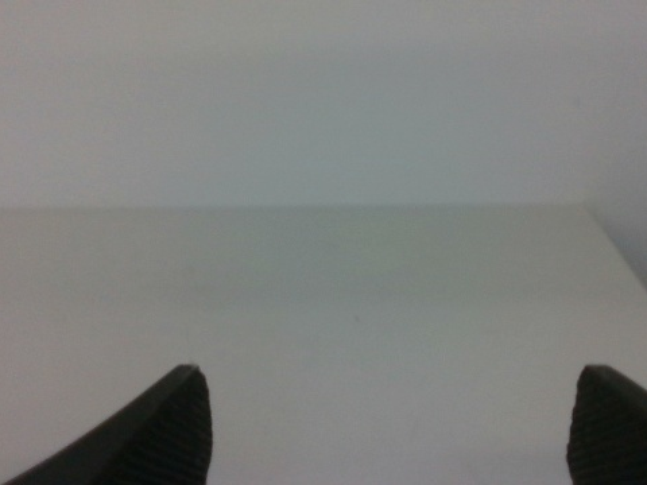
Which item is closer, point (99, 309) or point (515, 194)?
point (99, 309)

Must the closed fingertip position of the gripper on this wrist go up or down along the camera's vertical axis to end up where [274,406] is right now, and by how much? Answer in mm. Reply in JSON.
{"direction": "down", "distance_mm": 74}

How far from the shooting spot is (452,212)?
64.5cm

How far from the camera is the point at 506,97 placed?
617 mm

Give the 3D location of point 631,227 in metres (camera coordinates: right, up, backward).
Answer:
(0.348, 0.018, -0.673)

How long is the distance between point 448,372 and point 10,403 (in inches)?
11.39

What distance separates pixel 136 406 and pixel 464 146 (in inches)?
23.19

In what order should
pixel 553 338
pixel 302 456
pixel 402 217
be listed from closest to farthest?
pixel 302 456
pixel 553 338
pixel 402 217

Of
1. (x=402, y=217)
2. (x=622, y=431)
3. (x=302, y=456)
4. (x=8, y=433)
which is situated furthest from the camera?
(x=402, y=217)

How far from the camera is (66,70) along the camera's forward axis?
2.107ft

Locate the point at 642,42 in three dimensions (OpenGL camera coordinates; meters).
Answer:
(0.311, 0.196, -0.582)

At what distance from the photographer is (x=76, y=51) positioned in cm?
63.2

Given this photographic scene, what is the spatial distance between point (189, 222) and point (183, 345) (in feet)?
0.686

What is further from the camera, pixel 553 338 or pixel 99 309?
pixel 99 309

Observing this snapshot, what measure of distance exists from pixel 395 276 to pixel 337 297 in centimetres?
5.9

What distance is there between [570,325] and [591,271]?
0.299 feet

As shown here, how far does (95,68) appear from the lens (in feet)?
2.094

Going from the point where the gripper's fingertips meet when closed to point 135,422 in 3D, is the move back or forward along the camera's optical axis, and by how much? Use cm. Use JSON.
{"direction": "back", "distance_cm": 2.5}

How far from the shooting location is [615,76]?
598 mm

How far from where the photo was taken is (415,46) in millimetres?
601

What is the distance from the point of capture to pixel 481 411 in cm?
38.4

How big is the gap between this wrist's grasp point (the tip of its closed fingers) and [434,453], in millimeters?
260

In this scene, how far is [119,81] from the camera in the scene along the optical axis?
2.111 feet

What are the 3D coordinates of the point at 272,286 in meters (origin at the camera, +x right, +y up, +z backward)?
(-0.043, -0.038, -0.528)

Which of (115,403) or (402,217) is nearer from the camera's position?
(115,403)

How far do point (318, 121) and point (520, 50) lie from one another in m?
0.216

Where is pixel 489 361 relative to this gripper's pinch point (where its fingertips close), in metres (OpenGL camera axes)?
(0.104, -0.053, -0.309)
